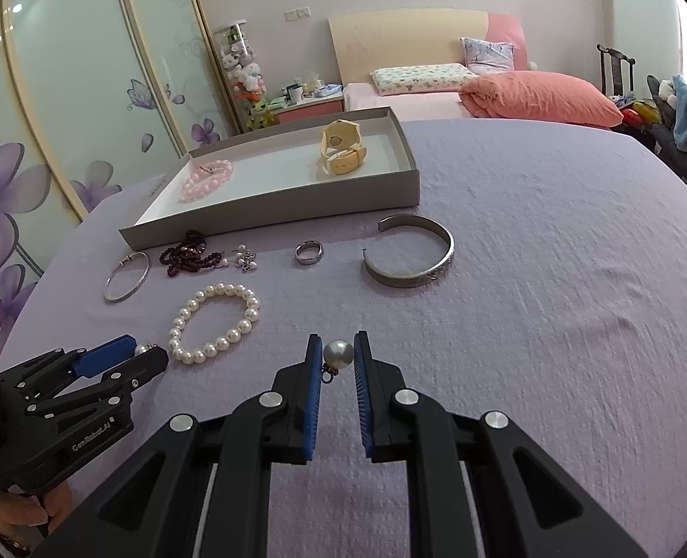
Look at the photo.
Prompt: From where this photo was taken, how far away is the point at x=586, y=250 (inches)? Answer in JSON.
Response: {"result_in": 6.7}

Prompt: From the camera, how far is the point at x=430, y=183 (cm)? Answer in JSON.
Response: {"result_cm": 26.0}

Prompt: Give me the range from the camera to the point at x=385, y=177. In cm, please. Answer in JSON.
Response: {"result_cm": 21.6}

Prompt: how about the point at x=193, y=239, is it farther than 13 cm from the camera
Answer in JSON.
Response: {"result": true}

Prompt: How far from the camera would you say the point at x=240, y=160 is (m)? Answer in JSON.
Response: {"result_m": 0.384}

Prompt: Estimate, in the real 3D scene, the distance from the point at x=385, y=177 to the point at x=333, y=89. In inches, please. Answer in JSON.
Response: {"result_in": 74.8}

